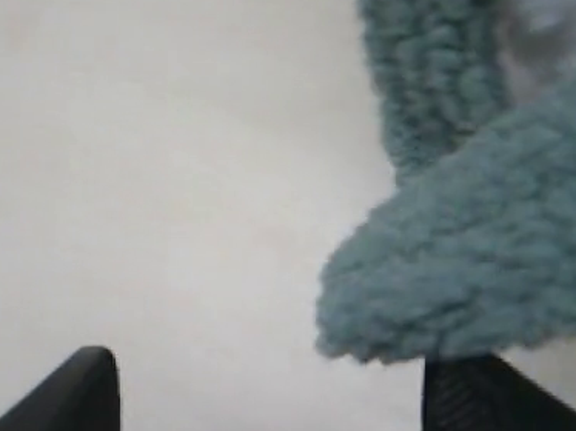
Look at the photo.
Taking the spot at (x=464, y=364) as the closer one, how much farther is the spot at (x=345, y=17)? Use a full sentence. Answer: The distance from the camera to the spot at (x=345, y=17) exceeds that to the spot at (x=464, y=364) by 13.3 cm.
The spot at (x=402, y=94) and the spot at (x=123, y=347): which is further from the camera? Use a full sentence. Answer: From the camera's viewpoint, the farther of the spot at (x=402, y=94) and the spot at (x=123, y=347) is the spot at (x=123, y=347).
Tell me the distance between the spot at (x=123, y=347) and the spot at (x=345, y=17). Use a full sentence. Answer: The spot at (x=123, y=347) and the spot at (x=345, y=17) are 12.2 cm apart.
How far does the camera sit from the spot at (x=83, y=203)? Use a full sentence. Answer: The spot at (x=83, y=203) has a depth from the camera of 25.1 cm.
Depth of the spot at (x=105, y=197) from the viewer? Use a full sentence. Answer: The depth of the spot at (x=105, y=197) is 24.9 cm.
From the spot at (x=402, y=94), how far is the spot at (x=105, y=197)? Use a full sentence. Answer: The Euclidean distance from the spot at (x=402, y=94) to the spot at (x=105, y=197) measures 12.9 cm.
